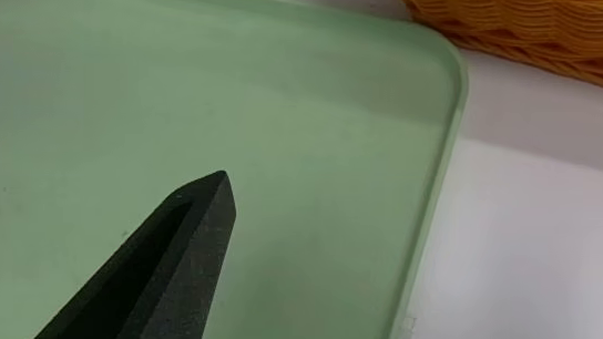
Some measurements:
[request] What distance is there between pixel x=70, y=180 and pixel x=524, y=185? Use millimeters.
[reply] roughly 183 millimeters
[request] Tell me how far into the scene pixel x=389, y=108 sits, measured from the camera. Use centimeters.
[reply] roughly 30.9 centimeters
